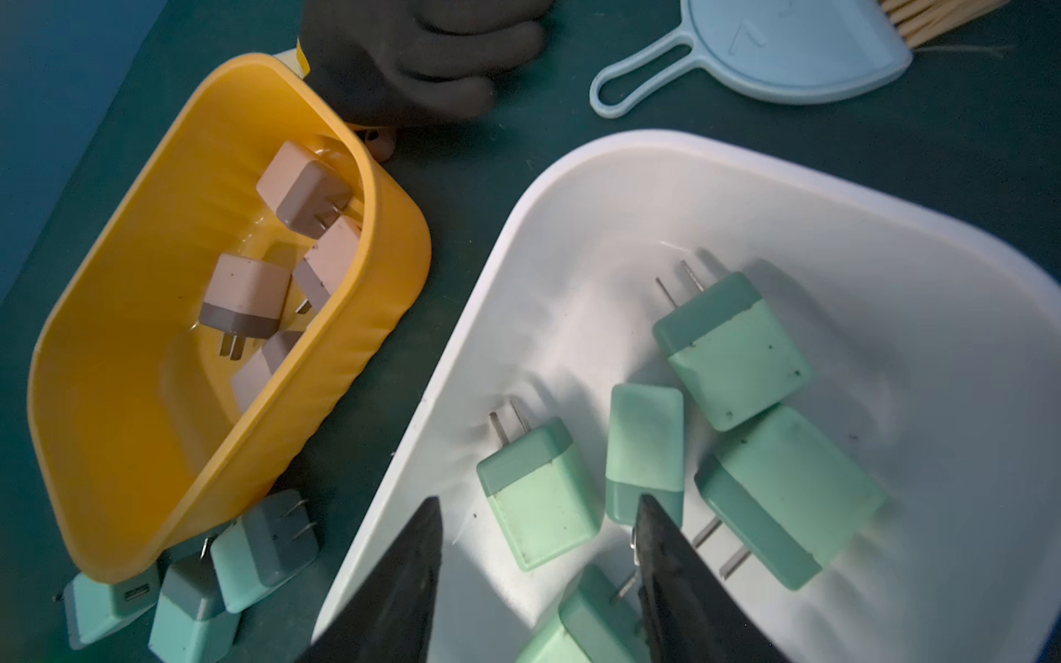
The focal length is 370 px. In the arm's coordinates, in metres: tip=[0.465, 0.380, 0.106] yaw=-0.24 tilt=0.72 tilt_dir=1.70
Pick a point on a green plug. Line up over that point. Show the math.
Green plug: pixel (597, 608)
Where the gripper would land: (588, 479)
Offset right in the image ≈ 0.003 m
Offset up in the image ≈ -0.043 m
Image right, in the arm's axes = (cos(yaw), sin(yaw)) = (cos(-0.24), sin(-0.24)) = (0.971, -0.238)
Image up, in the arm's axes = (-sin(yaw), cos(yaw)) = (0.238, 0.971)
Move = offset right × image right + offset up × image up = 0.003 × (0.971, -0.238) + (-0.043) × (0.238, 0.971) = (-0.007, -0.042) m
New position = tip + move = (0.465, 0.380) + (-0.007, -0.042) = (0.458, 0.338) m
Length of the move = √((-0.007)² + (-0.042)²) = 0.043 m
Lined up before moving (within 0.02 m)? 0.043 ≥ 0.02, so no
